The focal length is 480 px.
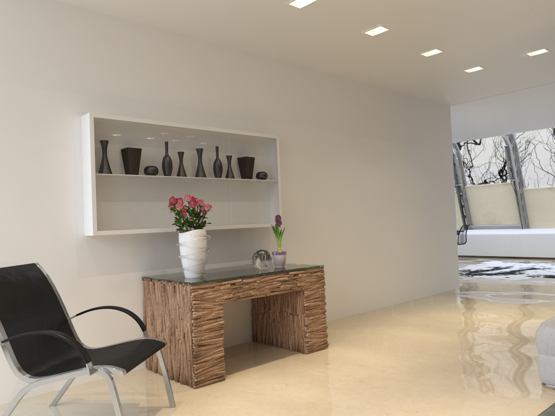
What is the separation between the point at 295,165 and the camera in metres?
5.26

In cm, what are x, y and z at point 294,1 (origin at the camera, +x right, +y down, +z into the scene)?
(13, -164, 381)

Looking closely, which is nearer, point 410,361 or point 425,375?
point 425,375

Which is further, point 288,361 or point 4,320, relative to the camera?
point 288,361

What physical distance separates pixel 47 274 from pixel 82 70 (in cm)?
161

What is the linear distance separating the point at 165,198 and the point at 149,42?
137 centimetres

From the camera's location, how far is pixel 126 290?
3.90 meters

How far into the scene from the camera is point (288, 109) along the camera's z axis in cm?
523

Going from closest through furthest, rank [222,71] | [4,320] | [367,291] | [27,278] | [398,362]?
[4,320] → [27,278] → [398,362] → [222,71] → [367,291]

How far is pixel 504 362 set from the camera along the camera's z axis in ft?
12.2

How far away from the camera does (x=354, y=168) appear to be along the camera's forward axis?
19.5ft

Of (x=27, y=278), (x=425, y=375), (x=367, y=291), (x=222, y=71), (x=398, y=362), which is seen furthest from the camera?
(x=367, y=291)

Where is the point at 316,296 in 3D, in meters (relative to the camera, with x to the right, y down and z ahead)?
(0.34, 0.79, 4.27)

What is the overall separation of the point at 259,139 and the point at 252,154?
0.18m

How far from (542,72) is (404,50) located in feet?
7.42

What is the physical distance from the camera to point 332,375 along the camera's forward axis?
359 cm

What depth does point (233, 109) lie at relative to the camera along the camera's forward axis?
15.5ft

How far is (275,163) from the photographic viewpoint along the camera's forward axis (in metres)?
4.83

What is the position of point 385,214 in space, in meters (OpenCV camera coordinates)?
(1.43, 0.09, 6.34)

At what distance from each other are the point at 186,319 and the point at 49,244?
1146 millimetres

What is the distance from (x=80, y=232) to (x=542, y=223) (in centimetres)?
1152

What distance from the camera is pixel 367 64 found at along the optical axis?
545 cm
